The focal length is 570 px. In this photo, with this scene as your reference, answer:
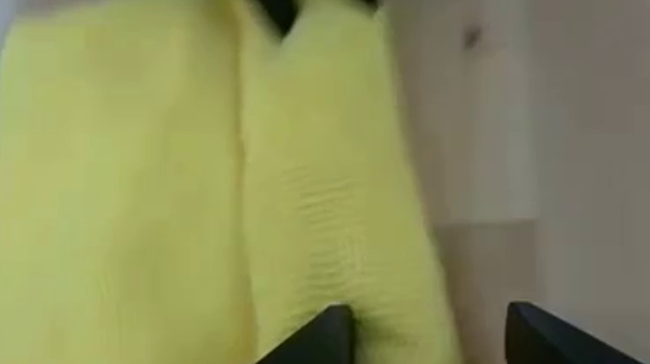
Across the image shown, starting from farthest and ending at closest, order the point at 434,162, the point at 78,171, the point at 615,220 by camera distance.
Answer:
the point at 78,171, the point at 434,162, the point at 615,220

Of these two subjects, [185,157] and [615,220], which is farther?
[185,157]

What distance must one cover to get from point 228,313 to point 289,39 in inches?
2.74

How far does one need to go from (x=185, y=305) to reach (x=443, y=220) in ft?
0.214

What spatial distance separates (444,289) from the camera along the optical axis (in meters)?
0.119

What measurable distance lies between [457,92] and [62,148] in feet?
0.363

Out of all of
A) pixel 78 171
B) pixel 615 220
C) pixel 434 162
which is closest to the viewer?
pixel 615 220

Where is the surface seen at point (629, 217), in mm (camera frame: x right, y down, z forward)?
(66, 7, 118)

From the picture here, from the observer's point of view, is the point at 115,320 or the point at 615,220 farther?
the point at 115,320

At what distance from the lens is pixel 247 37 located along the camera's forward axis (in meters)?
0.160

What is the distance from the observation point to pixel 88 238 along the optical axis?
15.4cm

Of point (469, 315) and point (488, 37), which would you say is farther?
point (488, 37)

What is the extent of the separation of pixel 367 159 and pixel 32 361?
10.0 cm

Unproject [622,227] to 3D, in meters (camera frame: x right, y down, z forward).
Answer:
(0.064, 0.010, 0.118)

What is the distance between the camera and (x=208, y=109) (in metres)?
0.158

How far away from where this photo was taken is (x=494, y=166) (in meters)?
0.133

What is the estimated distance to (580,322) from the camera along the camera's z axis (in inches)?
4.49

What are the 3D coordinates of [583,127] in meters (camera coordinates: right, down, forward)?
(0.060, -0.013, 0.129)

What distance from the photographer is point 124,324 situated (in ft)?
0.466

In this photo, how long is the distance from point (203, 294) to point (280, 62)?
6.1 cm

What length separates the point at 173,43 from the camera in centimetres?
16.9

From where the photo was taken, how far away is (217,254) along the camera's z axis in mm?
142

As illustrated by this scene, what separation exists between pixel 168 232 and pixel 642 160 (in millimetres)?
114
